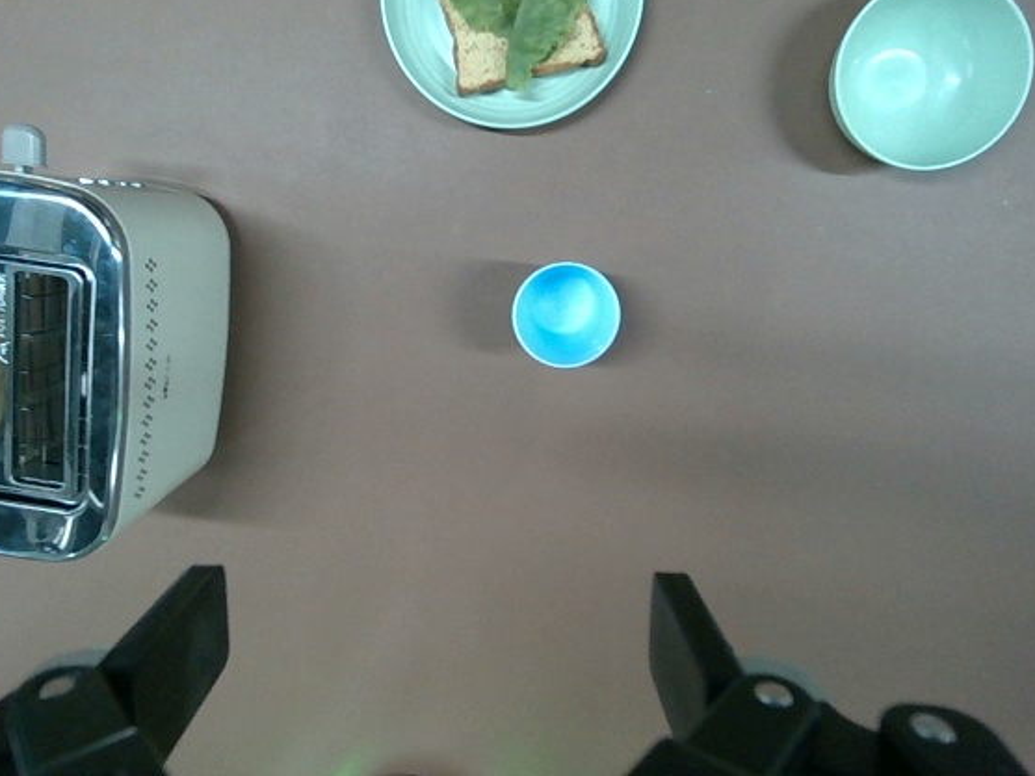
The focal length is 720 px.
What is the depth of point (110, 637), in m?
0.68
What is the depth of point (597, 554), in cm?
63.7
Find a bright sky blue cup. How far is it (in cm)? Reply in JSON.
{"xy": [563, 307], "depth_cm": 59.7}
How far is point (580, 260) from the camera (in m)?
0.59
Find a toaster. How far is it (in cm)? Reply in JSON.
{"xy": [101, 275], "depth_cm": 43.5}
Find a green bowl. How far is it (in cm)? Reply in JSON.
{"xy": [931, 75], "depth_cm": 54.4}
